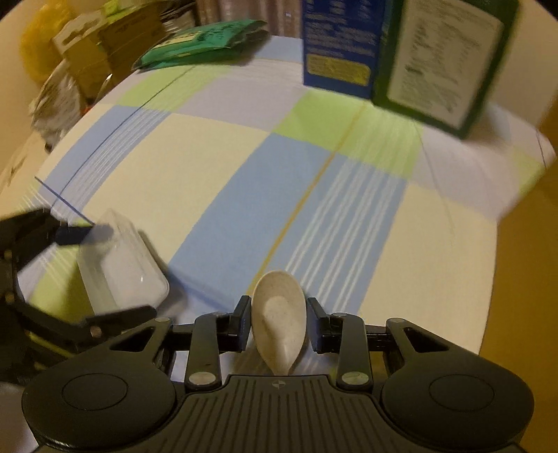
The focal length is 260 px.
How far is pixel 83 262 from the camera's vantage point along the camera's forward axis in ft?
0.531

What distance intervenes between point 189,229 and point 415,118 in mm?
280

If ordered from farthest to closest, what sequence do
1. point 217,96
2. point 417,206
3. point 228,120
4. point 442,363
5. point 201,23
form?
point 201,23
point 217,96
point 228,120
point 417,206
point 442,363

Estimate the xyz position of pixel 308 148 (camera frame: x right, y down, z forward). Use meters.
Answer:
(0.030, -0.089, 0.242)

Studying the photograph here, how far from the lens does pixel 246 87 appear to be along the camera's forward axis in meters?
0.303

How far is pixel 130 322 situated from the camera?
13.5cm

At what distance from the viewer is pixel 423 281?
0.177 m

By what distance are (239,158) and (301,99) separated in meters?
0.120

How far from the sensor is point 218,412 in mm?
43

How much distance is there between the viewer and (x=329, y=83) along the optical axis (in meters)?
0.282

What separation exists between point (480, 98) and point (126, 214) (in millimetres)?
390

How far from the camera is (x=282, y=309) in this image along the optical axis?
14.5cm

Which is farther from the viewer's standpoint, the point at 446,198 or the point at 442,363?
the point at 446,198

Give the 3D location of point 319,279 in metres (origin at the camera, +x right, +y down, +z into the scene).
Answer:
(0.030, 0.028, 0.184)

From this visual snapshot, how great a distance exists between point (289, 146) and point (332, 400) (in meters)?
0.235

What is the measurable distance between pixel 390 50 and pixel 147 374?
31.6 cm

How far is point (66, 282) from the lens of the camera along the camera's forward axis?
0.192 m

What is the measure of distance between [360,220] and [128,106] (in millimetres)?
370

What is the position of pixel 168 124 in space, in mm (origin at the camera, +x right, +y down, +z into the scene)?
(-134, -143, 280)

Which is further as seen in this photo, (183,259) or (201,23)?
(201,23)

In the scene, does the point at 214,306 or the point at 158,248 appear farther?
the point at 158,248

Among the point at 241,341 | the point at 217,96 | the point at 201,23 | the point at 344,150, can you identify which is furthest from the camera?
the point at 201,23

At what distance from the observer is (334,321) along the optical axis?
0.337 feet
